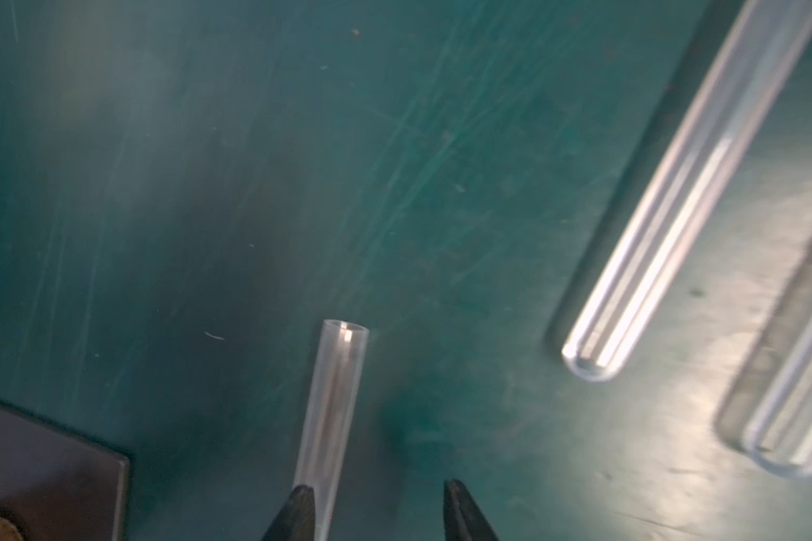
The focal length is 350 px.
Aligning the TCP with the held tube at column 331, row 413 requires a shift to the left.
Counting only the direction the gripper points, the held tube at column 331, row 413 is ahead of the jaw tips by 3.3 cm.
